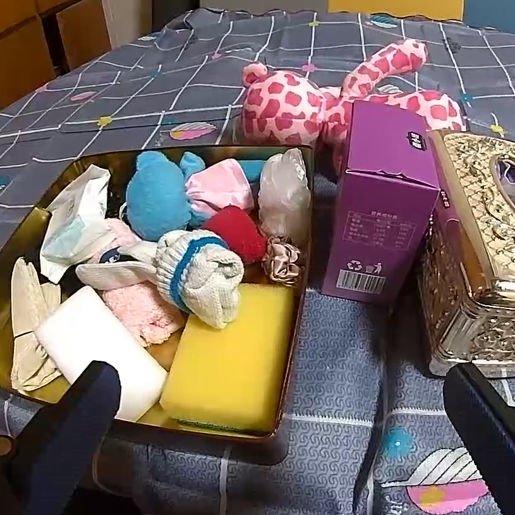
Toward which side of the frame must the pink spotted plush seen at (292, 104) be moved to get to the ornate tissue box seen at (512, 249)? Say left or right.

right

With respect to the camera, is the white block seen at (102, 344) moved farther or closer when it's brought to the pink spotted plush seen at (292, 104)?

farther

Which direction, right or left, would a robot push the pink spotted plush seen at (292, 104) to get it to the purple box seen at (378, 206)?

right

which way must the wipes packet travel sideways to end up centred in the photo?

right

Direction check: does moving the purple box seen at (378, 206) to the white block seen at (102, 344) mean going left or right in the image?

left

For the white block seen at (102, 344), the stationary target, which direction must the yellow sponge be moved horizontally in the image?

left

